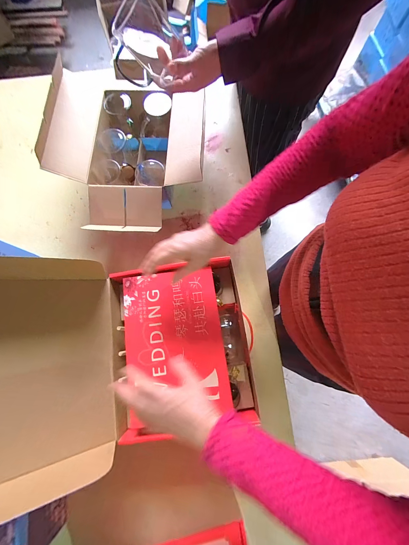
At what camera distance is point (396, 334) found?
19.5 centimetres

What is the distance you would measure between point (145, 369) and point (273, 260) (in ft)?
3.47

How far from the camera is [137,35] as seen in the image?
867 mm

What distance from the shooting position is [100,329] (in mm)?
491

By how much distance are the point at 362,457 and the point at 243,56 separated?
5.079 ft

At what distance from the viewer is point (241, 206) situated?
14.69 inches

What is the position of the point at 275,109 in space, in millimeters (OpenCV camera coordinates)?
(197, -451, 643)

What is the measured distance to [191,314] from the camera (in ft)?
1.64

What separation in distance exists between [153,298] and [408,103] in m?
0.47

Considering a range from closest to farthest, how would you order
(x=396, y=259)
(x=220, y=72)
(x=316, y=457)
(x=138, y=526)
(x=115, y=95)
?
(x=396, y=259), (x=220, y=72), (x=138, y=526), (x=115, y=95), (x=316, y=457)

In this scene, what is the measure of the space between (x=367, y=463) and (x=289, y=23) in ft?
5.06

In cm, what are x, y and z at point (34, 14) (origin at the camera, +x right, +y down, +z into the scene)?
(-111.3, -169.2, 152.5)

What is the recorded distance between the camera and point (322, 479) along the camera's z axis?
0.26 metres

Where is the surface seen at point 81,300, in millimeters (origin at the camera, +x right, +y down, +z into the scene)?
(-255, 59, 482)

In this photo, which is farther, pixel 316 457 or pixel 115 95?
pixel 316 457

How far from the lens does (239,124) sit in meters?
0.78

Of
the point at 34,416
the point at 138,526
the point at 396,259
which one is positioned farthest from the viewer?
the point at 138,526

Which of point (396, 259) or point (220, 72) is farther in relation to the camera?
point (220, 72)

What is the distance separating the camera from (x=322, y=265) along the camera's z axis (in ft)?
1.00

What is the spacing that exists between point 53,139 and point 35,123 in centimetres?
32.0

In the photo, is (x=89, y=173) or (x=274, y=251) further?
(x=274, y=251)

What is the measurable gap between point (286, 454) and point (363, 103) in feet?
1.41

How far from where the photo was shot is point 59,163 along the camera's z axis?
54.4cm
